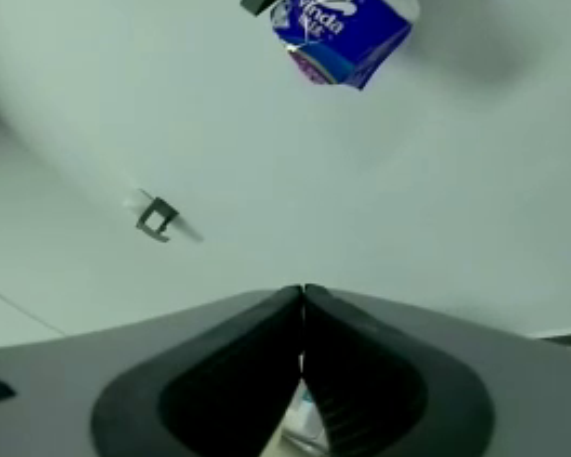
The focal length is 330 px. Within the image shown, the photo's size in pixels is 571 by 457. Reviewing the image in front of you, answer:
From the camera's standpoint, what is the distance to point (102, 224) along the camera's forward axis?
2.136 meters

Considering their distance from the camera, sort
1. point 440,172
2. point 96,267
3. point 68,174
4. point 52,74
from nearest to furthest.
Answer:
point 440,172 < point 52,74 < point 68,174 < point 96,267

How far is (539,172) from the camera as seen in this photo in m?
0.384

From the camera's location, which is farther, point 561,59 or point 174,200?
point 174,200

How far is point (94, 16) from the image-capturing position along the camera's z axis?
529 mm

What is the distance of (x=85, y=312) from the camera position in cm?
200.6

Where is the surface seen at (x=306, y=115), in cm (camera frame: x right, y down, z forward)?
(3.2, -17.7, 49.9)

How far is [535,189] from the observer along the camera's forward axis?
41.2cm

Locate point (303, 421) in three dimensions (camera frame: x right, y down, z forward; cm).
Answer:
(2.6, 31.5, 53.0)

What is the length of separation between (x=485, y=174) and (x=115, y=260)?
2.240m

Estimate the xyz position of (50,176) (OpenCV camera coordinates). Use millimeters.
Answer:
(-1631, -266, 2024)

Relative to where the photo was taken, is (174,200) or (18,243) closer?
(174,200)

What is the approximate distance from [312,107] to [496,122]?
26.7 centimetres

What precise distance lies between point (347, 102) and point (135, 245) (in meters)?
2.111

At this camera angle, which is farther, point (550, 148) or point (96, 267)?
point (96, 267)

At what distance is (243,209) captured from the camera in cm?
89.9

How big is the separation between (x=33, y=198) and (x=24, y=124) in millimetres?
604

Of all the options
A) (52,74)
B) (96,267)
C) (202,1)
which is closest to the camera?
(202,1)

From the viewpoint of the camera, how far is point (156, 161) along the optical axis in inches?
36.57

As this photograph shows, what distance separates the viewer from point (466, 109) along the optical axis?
360 millimetres

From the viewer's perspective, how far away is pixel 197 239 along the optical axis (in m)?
1.347

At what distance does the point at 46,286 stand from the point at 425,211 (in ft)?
7.447

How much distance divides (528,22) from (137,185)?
4.141ft
